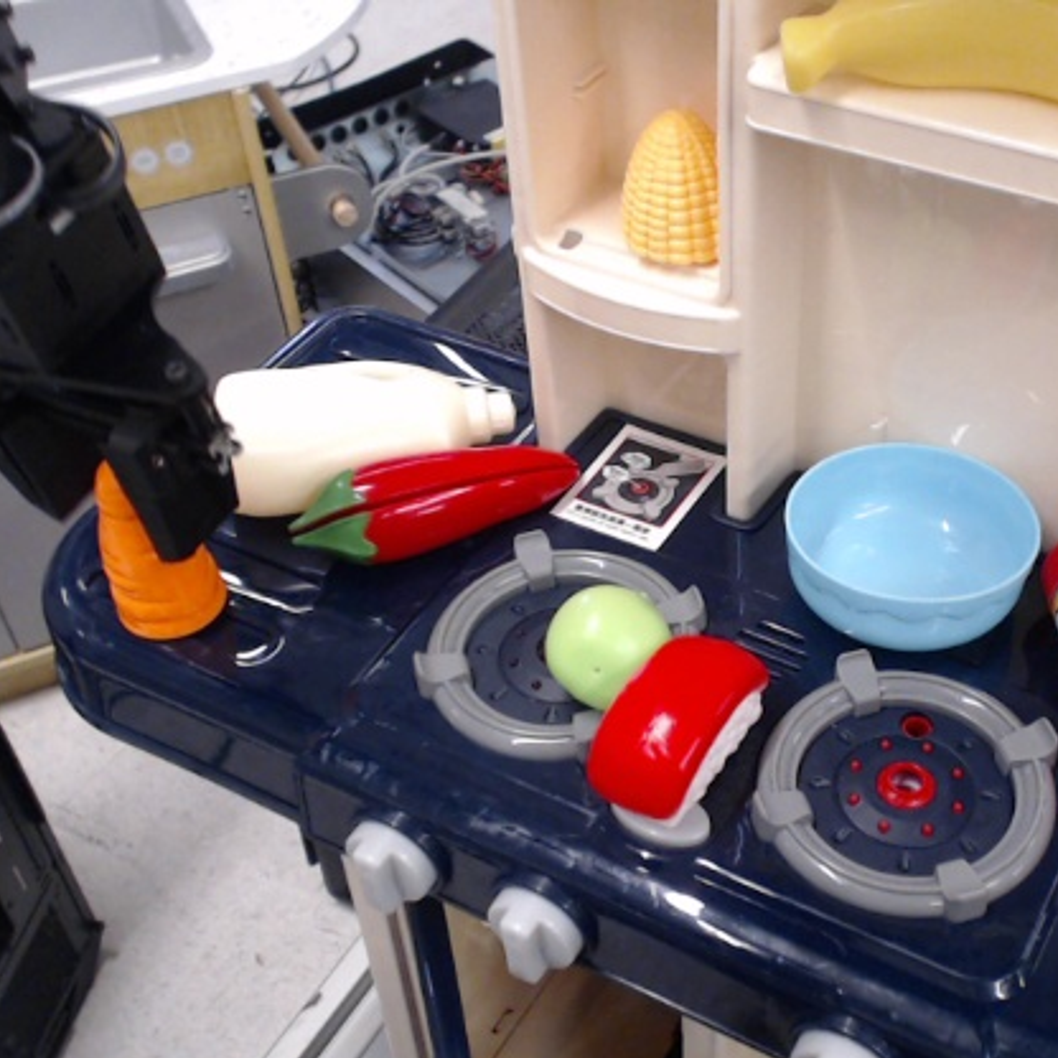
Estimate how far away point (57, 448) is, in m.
0.433
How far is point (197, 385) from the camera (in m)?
0.369
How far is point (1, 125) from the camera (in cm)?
35.5
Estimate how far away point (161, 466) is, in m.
0.389
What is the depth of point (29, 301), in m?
0.364
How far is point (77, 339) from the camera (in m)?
0.380
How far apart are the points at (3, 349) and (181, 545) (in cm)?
6.6
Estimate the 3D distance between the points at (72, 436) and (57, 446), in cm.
0.6
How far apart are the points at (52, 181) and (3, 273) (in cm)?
2.4
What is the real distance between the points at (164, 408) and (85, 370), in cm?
2.0
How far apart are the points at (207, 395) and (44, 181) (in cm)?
6.3
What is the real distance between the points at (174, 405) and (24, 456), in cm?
6.6
